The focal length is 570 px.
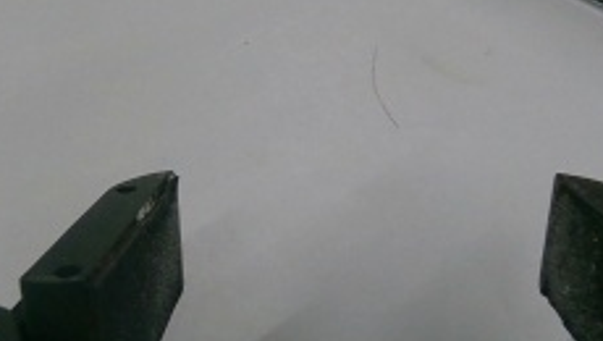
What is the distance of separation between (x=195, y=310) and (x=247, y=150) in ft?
0.161

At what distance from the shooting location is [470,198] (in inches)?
5.65

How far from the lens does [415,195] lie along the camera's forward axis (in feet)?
0.477

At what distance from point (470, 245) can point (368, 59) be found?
73mm

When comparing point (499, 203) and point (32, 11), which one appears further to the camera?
point (32, 11)

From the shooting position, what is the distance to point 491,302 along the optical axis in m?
0.125

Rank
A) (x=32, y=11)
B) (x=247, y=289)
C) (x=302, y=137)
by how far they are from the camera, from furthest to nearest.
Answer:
(x=32, y=11) → (x=302, y=137) → (x=247, y=289)

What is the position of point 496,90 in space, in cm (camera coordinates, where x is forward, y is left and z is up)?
(16.7, -5.8, 2.4)

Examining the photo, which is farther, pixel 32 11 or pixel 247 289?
pixel 32 11

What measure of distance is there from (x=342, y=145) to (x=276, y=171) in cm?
2.0

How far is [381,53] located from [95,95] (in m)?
0.089

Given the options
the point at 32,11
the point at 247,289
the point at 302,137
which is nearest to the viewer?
the point at 247,289

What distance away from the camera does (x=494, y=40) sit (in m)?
0.182

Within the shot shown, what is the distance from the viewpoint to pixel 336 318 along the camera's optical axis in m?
0.125

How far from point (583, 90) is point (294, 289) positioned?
10.3cm

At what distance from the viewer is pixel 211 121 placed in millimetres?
164

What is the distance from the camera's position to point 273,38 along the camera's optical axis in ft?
0.619

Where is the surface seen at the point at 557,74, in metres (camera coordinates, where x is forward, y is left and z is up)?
(0.169, -0.076, 0.029)

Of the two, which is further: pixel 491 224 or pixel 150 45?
pixel 150 45

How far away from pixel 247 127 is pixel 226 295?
53 mm

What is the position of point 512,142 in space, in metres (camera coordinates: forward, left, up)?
(0.154, -0.057, 0.007)

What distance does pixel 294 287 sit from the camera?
0.130m

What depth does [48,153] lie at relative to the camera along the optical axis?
15.9 cm
